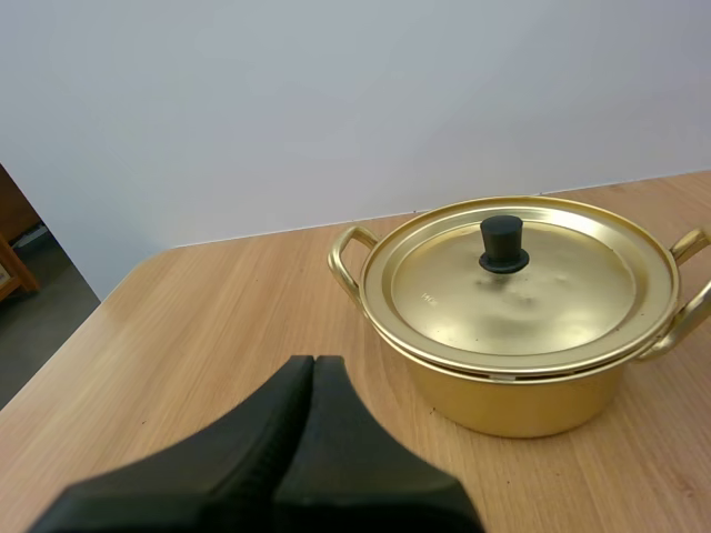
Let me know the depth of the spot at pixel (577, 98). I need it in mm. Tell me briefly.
411 millimetres, roughly.
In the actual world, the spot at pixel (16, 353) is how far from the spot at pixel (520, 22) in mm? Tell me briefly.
1795 millimetres or so.
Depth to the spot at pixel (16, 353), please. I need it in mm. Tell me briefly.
The depth is 1467 millimetres.
